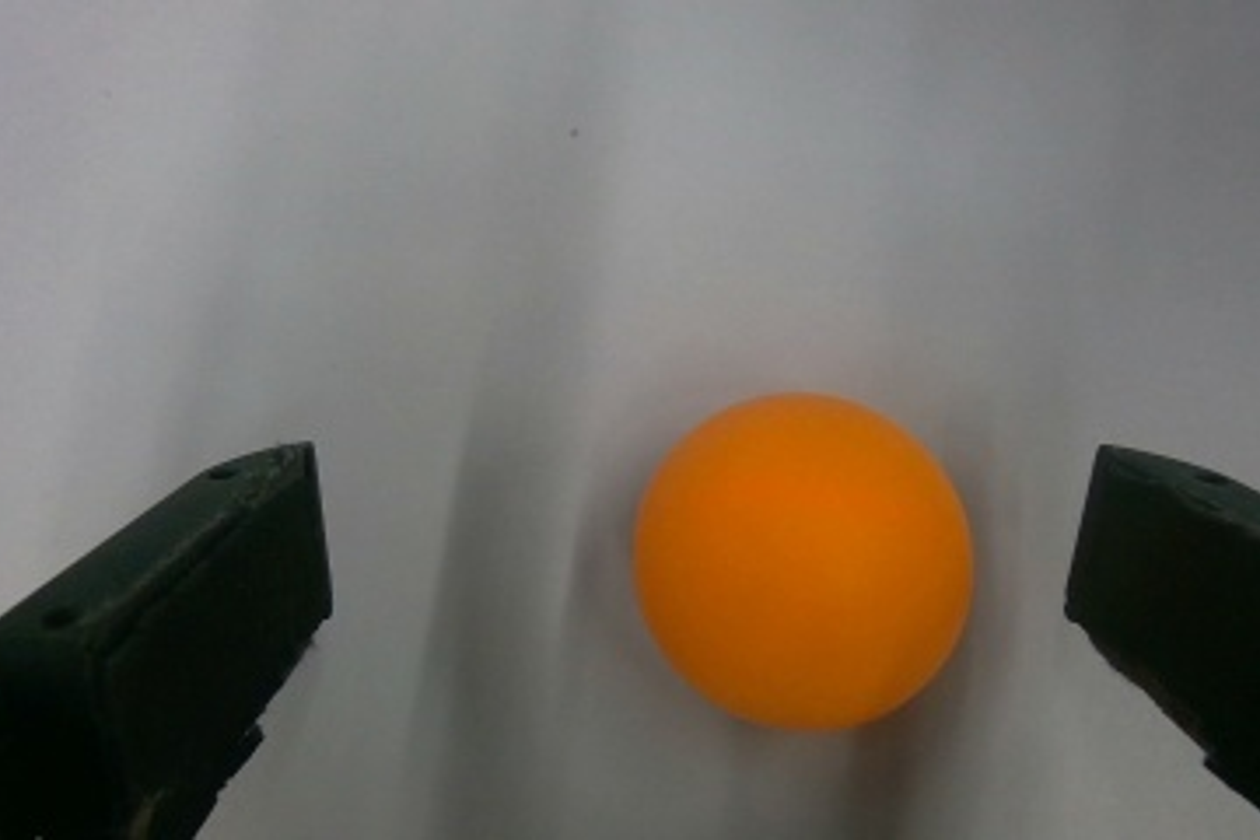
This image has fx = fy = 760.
the orange ball physical width = 3.8 cm
the orange ball depth (from camera) = 7.7 cm
